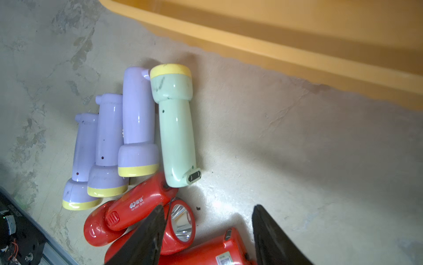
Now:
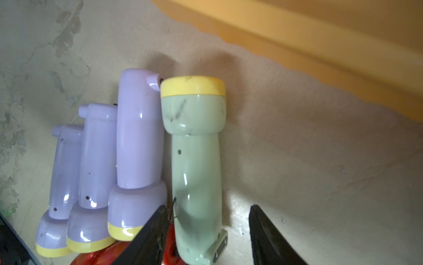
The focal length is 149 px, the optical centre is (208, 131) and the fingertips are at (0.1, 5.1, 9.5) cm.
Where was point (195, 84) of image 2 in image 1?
[169, 68]
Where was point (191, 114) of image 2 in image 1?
[168, 85]
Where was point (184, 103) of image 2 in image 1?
[163, 78]
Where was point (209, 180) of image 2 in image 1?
[184, 128]
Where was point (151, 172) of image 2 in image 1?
[147, 133]
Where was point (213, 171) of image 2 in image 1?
[186, 123]
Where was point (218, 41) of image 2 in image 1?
[186, 46]
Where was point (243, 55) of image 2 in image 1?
[203, 54]
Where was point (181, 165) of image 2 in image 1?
[165, 119]
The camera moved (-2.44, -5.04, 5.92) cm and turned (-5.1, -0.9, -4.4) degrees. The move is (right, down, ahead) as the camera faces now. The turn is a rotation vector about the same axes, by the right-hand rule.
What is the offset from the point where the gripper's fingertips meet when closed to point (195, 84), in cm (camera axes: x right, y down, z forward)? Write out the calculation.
In image 1: (169, 68)
Lens distortion: small, but non-square pixels can throw off triangulation
Estimated depth ≈ 8.8 cm
Right of the camera ≈ -0.8 cm
Down from the camera ≈ -2.6 cm
Offset = (right, down, depth) - fingertips = (-0.8, -2.6, 8.8) - (0.1, 5.1, 9.5) = (-0.9, -7.7, -0.7) cm
Would closing now pinch that exact spot? no
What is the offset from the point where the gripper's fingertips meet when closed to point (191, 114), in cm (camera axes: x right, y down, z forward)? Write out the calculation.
In image 1: (168, 85)
Lens distortion: small, but non-square pixels can throw off triangulation
Estimated depth ≈ 9.2 cm
Right of the camera = (x - centre x) * depth / focal length = (191 - 208) * 9.2 / 149 = -1.0 cm
Down from the camera = (y - centre y) * depth / focal length = (114 - 131) * 9.2 / 149 = -1.0 cm
Offset = (right, down, depth) - fingertips = (-1.0, -1.0, 9.2) - (0.1, 5.1, 9.5) = (-1.1, -6.1, -0.3) cm
Would closing now pinch that exact spot? no
